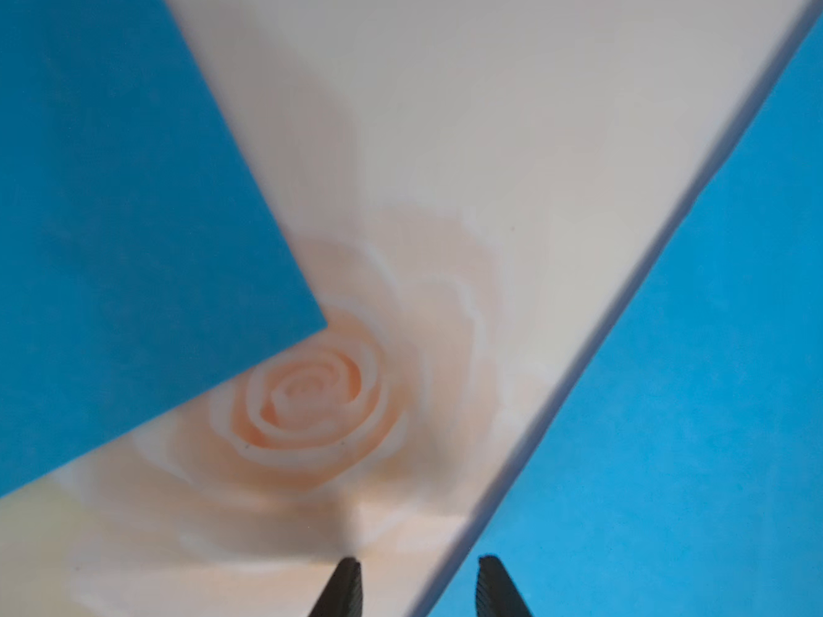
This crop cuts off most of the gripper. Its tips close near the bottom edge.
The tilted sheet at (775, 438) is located 4.5in from the end effector's fingertips.
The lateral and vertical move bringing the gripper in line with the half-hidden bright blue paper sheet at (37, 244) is 2.4in to the left and 2.8in up.
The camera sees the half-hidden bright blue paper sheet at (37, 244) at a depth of 2.6in.
